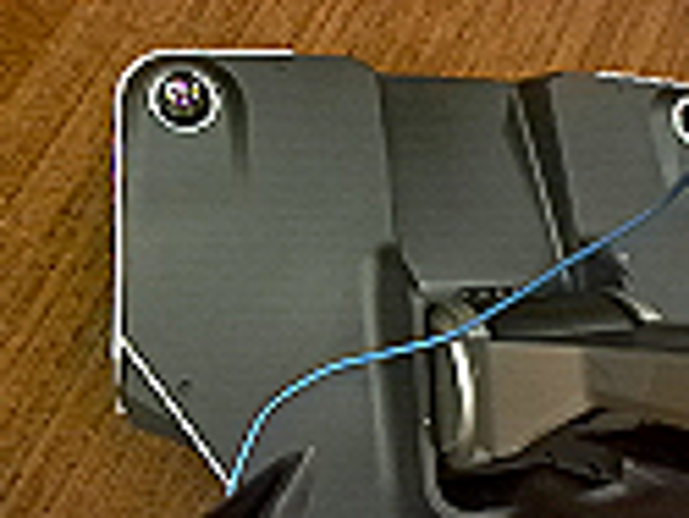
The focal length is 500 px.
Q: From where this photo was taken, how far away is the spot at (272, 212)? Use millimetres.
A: approximately 428 millimetres
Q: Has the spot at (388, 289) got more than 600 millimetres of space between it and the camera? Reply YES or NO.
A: NO
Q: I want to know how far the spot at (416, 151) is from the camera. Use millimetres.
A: approximately 499 millimetres
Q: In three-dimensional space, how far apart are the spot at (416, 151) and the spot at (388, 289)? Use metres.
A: approximately 0.163 metres
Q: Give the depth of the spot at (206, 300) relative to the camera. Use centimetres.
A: approximately 40.4 centimetres
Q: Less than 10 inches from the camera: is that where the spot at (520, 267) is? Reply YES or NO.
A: NO
